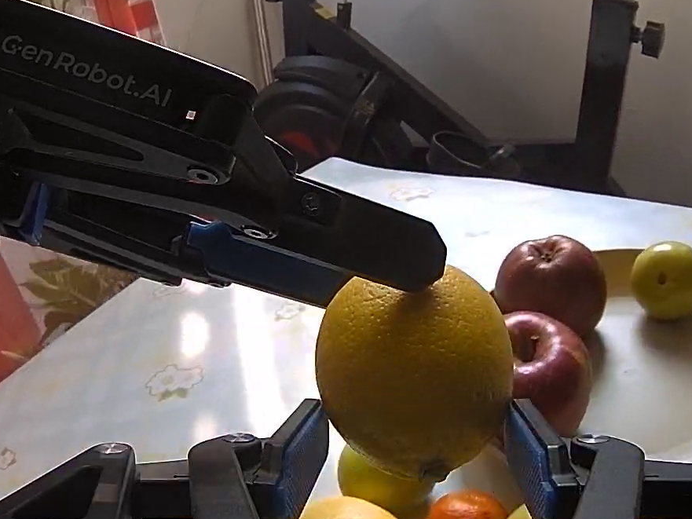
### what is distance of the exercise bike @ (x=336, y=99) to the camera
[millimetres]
1041mm from the camera.

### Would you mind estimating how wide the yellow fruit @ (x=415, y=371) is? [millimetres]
Something like 44mm.

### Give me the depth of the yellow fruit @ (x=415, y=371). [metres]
Roughly 0.121m.

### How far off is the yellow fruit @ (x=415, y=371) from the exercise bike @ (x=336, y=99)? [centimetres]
approx 99.3cm

